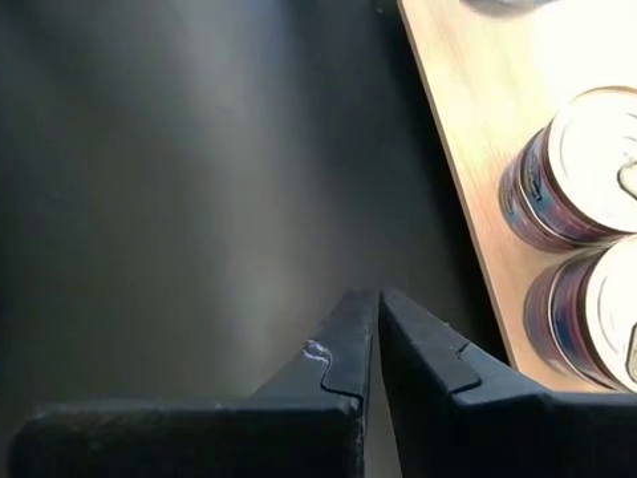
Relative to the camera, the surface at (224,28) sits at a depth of 15.4in.
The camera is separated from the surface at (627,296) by 8.2in.
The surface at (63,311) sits 13.5in from the camera.
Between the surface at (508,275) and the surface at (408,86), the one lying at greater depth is the surface at (408,86).
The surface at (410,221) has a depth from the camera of 13.7in.
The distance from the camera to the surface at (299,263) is 13.6in.
